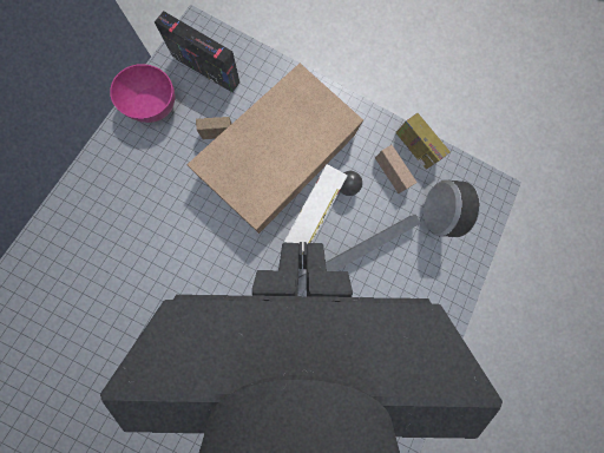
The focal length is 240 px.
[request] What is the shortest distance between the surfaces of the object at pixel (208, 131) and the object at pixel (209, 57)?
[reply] about 6.2 cm
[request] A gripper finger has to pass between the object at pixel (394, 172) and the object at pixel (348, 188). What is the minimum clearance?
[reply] about 5.1 cm
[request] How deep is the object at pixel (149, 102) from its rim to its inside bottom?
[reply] about 3.0 cm
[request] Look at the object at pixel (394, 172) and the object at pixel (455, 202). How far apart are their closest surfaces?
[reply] about 2.5 cm
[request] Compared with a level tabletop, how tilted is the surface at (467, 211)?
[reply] about 18°
